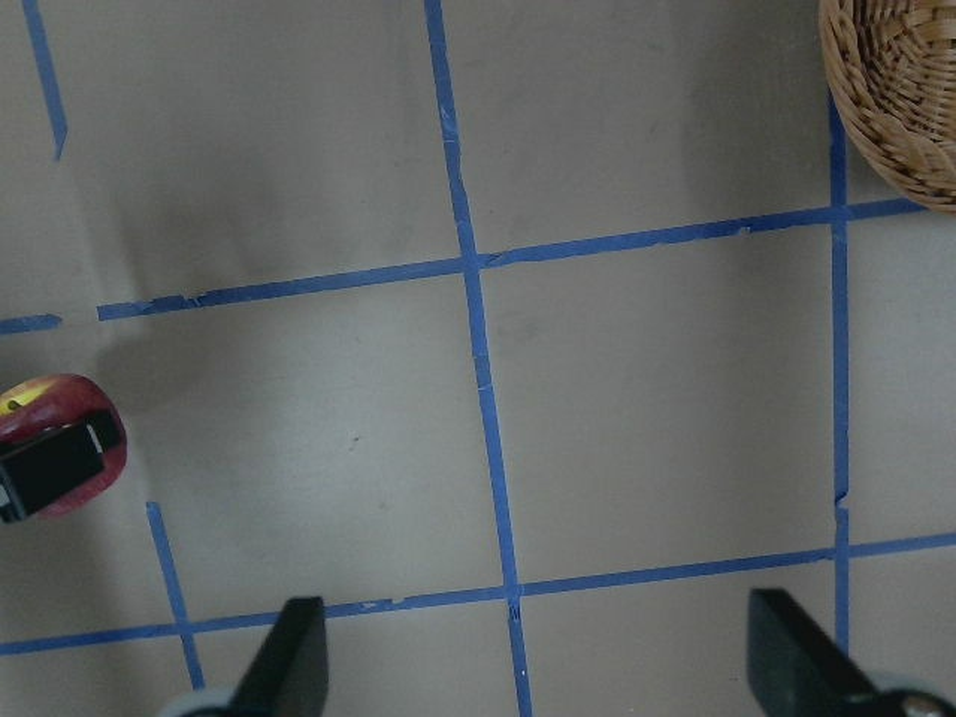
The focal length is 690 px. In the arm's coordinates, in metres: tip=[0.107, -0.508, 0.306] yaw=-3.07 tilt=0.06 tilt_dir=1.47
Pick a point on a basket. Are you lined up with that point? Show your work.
Basket: pixel (888, 48)
Spot straight below the gripper: (507, 374)
Error right in the image ≈ 0.224 m
Error up in the image ≈ 0.192 m
Image right, in the arm's axes = (cos(yaw), sin(yaw)) = (cos(-3.07), sin(-3.07)) = (-0.997, -0.072)
Image up, in the arm's axes = (-sin(yaw), cos(yaw)) = (0.072, -0.997)
Move = error right × image right + error up × image up = 0.224 × (-0.997, -0.072) + 0.192 × (0.072, -0.997) = (-0.210, -0.208) m
Goal = tip + move = (0.107, -0.508) + (-0.210, -0.208) = (-0.103, -0.716) m
Distance to move = √((-0.210)² + (-0.208)²) = 0.296 m
Lined up (within 0.02 m)? 0.296 ≥ 0.02, so no
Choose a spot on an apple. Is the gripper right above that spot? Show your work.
Apple: pixel (51, 402)
Spot straight below the gripper: (507, 374)
Error right in the image ≈ -0.250 m
Error up in the image ≈ 0.006 m (as if seen from straight overhead; perspective puts the point's pixel below the landing spot)
Image right, in the arm's axes = (cos(yaw), sin(yaw)) = (cos(-3.07), sin(-3.07)) = (-0.997, -0.072)
Image up, in the arm's axes = (-sin(yaw), cos(yaw)) = (0.072, -0.997)
Move = error right × image right + error up × image up = -0.250 × (-0.997, -0.072) + 0.006 × (0.072, -0.997) = (0.250, 0.012) m
Goal = tip + move = (0.107, -0.508) + (0.250, 0.012) = (0.357, -0.496) m
Distance to move = √(0.250² + 0.012²) = 0.250 m
Lined up (within 0.02 m)? 0.250 ≥ 0.02, so no
